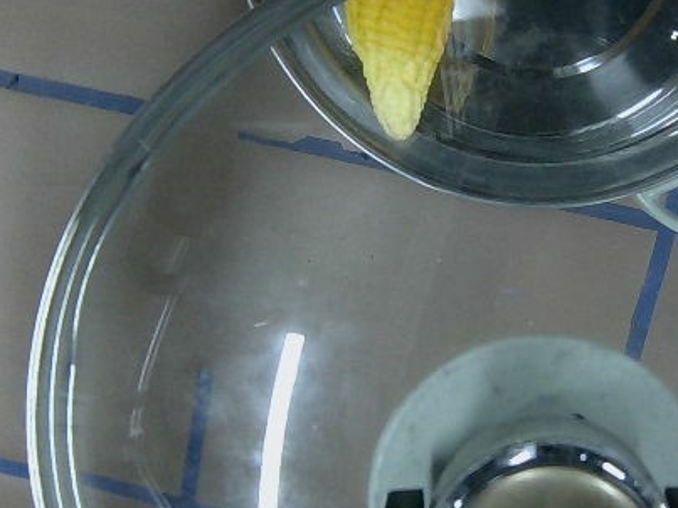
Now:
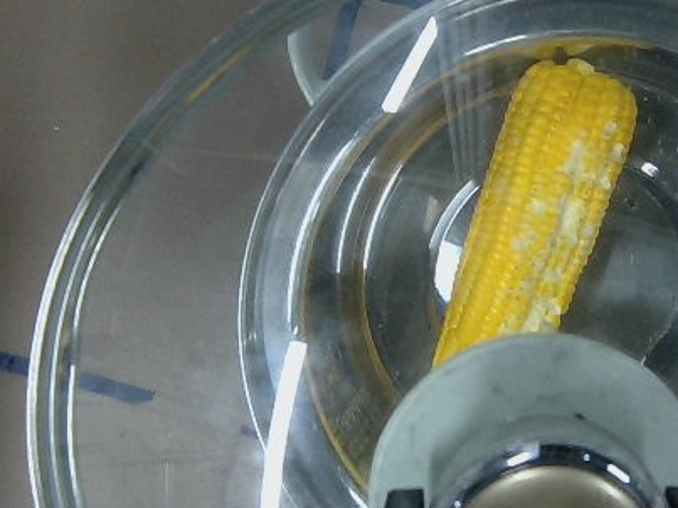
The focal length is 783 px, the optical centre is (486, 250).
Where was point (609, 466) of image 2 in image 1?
moved
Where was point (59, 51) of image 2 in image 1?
out of view
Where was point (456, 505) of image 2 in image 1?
moved
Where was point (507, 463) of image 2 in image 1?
moved
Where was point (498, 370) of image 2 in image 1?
moved
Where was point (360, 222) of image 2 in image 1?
out of view
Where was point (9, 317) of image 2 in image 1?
[11, 35]
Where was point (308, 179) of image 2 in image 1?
out of view
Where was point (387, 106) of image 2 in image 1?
out of view
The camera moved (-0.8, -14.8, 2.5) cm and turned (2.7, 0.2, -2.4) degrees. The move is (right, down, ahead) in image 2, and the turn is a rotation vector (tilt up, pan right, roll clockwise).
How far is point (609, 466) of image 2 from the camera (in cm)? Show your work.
In image 1: it moved, so can't triangulate
Estimated depth ≈ 14.0 cm
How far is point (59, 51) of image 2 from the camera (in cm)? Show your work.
In image 1: out of view, so can't triangulate
Estimated depth ≈ 39.8 cm
